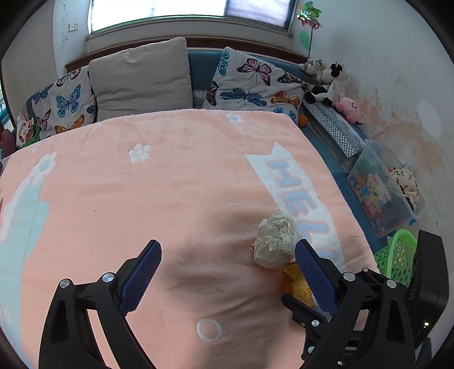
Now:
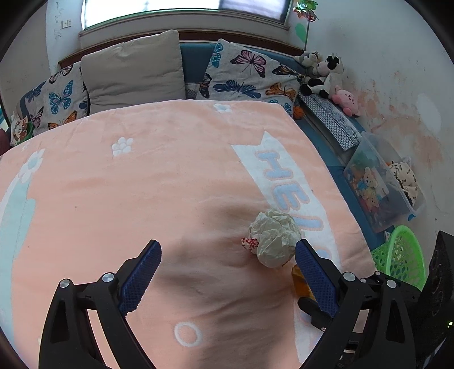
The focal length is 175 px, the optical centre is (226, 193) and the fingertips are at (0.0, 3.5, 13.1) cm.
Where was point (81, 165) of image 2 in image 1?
[97, 169]
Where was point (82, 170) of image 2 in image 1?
[99, 175]
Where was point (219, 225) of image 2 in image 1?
[236, 229]
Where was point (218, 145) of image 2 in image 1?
[233, 154]
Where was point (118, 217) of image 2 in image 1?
[139, 221]
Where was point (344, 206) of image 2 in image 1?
[348, 211]
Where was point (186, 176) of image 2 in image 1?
[205, 184]
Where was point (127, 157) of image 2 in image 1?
[145, 164]
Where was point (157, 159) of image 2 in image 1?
[176, 166]
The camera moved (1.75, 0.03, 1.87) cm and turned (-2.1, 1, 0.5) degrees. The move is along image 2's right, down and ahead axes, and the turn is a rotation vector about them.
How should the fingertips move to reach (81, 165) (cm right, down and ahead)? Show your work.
In image 1: (97, 169)
Lens distortion: too large to triangulate
Estimated depth ≈ 20.9 cm
Right of the camera ≈ -23.8 cm
Down from the camera ≈ -4.6 cm
Offset = (right, down, depth) - fingertips = (-23.8, -4.6, 20.9) - (0.0, 3.5, 13.1) = (-23.8, -8.1, 7.8) cm
Between the fingers? no
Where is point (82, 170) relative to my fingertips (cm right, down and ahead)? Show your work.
In image 1: (99, 175)
Lens distortion: too large to triangulate
Estimated depth ≈ 20.4 cm
Right of the camera ≈ -22.8 cm
Down from the camera ≈ -3.6 cm
Offset = (right, down, depth) - fingertips = (-22.8, -3.6, 20.4) - (0.0, 3.5, 13.1) = (-22.8, -7.1, 7.3) cm
Between the fingers? no
